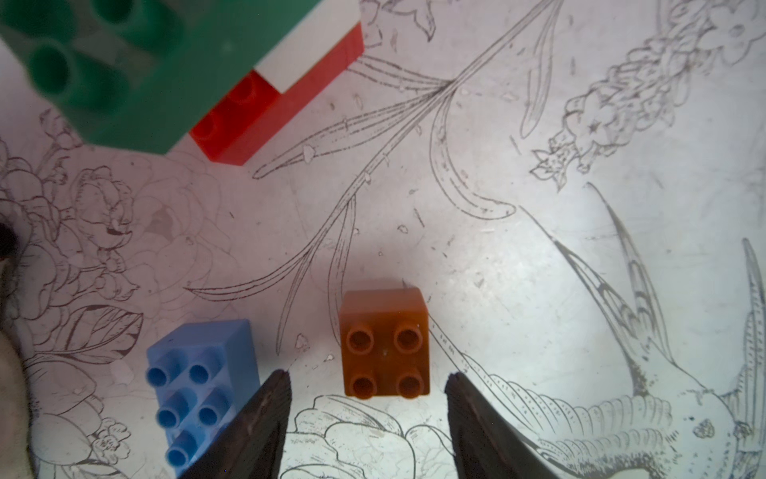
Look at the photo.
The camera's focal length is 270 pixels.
Relative to my gripper, is the green brick on the left or the right?
a: left
b: right
=> a
i need the depth for the green brick
a: 0.048 m
b: 0.103 m
=> a
